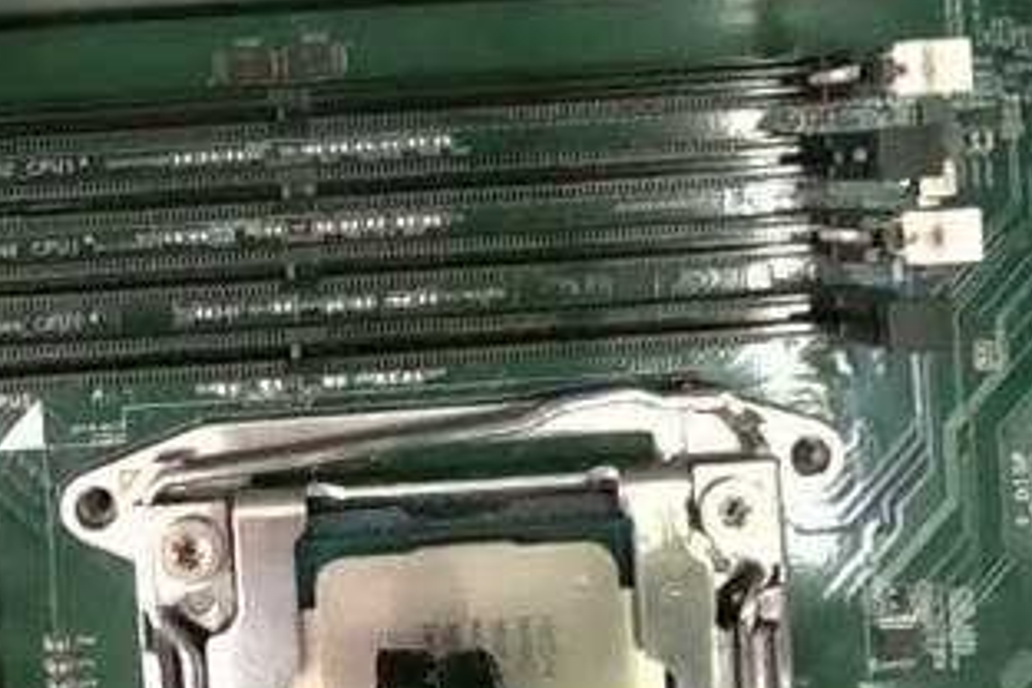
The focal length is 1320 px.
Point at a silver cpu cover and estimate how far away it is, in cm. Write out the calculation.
Position in the image: (633, 630)
Edges: (140, 598), (784, 623)
Span in the image = sqrt((784 - 140)^2 + (623 - 598)^2) = 644 px
Physical span ≈ 8.3 cm
Distance from the camera = focal length * physical span / span in the image = 1320 * 8.3 / 644 = 17.0 cm
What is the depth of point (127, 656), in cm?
17.2
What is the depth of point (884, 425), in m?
0.174
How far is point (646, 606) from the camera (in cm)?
16.5
